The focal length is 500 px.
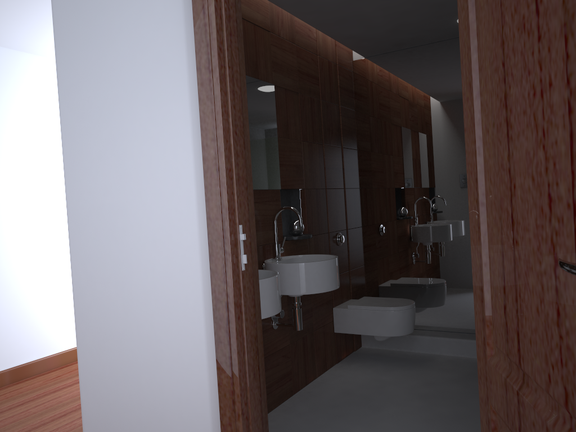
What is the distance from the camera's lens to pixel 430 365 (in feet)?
11.4

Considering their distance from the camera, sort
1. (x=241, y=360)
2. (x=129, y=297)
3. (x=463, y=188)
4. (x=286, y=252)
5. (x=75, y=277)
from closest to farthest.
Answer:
(x=241, y=360)
(x=129, y=297)
(x=75, y=277)
(x=286, y=252)
(x=463, y=188)

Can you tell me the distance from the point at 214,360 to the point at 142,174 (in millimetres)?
666

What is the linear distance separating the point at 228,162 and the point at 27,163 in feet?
9.76

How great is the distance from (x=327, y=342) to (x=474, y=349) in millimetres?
1060

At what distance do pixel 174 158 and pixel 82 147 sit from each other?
1.49ft

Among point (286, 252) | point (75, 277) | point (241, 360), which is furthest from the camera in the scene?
point (286, 252)

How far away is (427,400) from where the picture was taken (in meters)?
2.87

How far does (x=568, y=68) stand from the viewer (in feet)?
2.04

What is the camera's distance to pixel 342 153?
3.85m

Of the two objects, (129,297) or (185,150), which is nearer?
(185,150)

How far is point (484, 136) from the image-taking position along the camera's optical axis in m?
0.98

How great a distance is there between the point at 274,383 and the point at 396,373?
93 centimetres

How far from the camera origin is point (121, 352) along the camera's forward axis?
1.80 meters

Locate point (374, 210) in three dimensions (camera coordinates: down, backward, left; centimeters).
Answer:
(-4, -405, -70)

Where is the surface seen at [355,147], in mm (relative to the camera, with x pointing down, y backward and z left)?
(-556, -4055, -546)

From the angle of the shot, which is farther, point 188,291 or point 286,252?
point 286,252

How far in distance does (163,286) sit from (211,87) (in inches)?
26.6

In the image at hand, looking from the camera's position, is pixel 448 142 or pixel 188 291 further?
pixel 448 142

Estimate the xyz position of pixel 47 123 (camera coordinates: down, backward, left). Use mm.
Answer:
(-738, -3978, 1918)

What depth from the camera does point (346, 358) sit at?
12.2 ft

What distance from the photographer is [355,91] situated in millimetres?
4082

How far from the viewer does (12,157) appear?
12.2 feet
